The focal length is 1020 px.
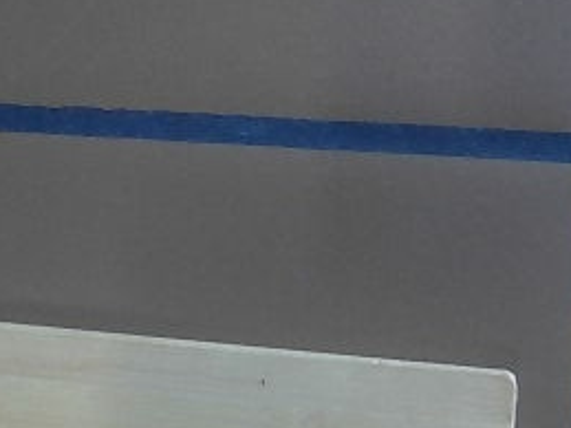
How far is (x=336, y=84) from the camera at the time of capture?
0.349 meters

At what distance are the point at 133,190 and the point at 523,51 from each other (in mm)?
141

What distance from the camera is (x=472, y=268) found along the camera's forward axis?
332mm

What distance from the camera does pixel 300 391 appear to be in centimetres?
33.1

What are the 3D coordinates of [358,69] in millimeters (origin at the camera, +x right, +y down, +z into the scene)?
(25, -49, 348)

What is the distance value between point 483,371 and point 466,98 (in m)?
0.091

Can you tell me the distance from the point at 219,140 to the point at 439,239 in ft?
0.272

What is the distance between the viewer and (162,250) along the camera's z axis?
1.177 ft

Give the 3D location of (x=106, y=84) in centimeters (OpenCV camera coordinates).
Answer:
(-6.0, -4.4, 36.9)

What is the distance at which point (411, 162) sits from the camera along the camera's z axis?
1.118ft

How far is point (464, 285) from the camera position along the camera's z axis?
0.333m

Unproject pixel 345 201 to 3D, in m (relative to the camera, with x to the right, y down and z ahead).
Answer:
(0.020, -0.004, 0.345)

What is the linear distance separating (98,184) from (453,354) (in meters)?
0.135

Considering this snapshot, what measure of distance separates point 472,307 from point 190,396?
3.80 inches

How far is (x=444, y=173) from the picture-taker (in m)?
0.338

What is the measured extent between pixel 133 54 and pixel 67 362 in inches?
4.22

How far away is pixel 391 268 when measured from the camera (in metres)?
0.339

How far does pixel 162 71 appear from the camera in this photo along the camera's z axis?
36.5cm
